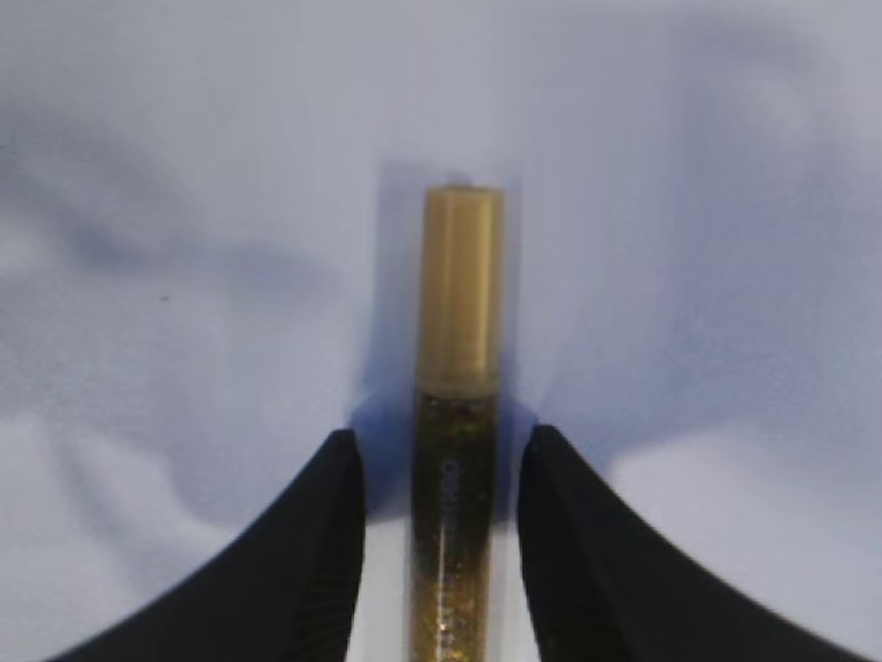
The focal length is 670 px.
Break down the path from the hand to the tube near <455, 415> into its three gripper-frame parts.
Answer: right 3 mm / up 12 mm / back 9 mm
